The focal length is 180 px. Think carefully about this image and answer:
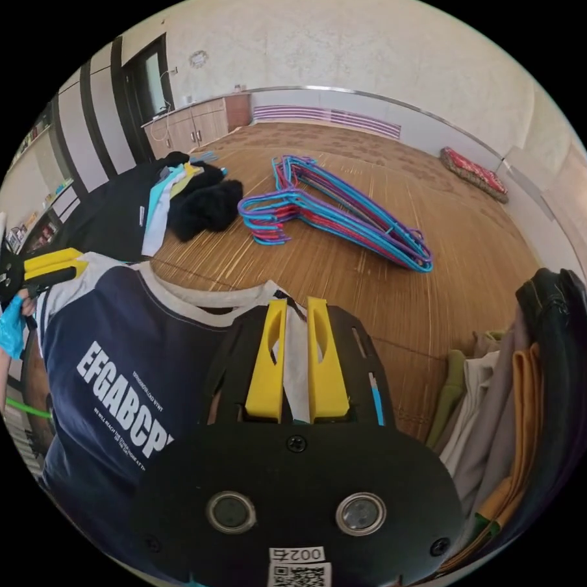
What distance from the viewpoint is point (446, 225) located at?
41.6 centimetres

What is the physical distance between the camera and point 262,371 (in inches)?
2.78

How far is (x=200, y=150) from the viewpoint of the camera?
32.60 inches

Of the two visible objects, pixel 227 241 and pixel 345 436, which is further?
pixel 227 241

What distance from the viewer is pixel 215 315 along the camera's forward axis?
24.4 cm

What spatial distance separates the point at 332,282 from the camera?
293mm

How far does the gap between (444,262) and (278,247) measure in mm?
380

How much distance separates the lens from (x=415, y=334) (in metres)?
0.246

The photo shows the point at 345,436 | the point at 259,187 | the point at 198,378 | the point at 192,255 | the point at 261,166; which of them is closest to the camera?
the point at 345,436

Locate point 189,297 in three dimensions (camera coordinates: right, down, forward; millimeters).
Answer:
(-165, 5, 259)

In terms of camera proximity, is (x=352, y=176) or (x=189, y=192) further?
(x=352, y=176)

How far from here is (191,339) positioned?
0.728 feet

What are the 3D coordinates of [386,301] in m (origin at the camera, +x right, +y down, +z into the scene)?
(0.154, 0.012, 0.277)

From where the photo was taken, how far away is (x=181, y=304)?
24.6 cm

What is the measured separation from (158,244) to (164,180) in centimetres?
16.5

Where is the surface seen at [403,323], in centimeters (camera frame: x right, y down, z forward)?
(17.8, 4.6, 25.7)

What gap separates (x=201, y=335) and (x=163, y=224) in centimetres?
29.6

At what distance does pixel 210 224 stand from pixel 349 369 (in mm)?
374

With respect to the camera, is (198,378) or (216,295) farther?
(216,295)

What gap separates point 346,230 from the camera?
0.318 m

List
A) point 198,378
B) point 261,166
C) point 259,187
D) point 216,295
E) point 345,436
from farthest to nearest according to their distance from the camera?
point 261,166 → point 259,187 → point 216,295 → point 198,378 → point 345,436

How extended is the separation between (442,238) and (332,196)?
32.3 cm

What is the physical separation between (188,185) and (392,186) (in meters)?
0.644
